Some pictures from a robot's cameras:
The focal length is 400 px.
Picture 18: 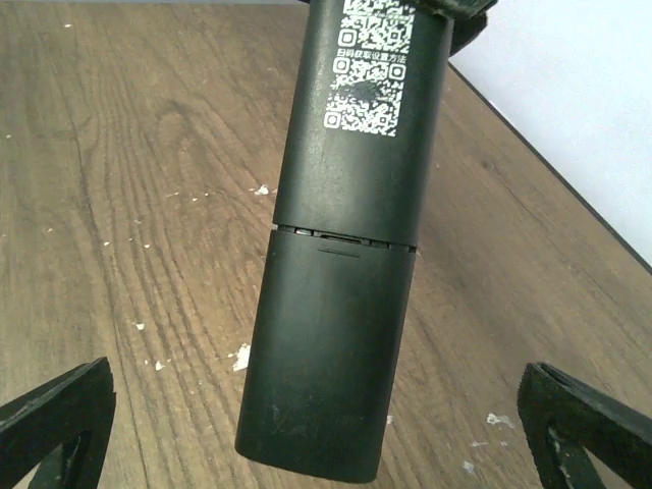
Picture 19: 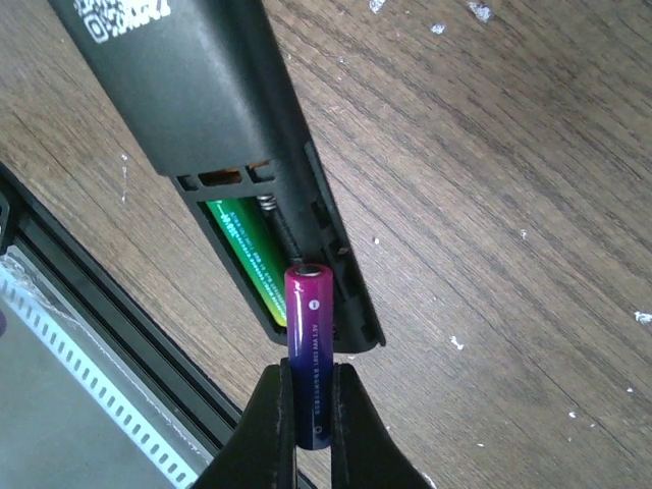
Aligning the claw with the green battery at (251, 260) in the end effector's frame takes 0.019 m to the left and 0.028 m up.
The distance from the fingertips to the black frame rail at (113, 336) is 0.279 m.
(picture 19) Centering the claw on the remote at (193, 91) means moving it 0.024 m to the left and 0.066 m up.
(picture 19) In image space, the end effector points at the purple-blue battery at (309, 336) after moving up.
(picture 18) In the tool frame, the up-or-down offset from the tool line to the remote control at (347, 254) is 0.027 m up.
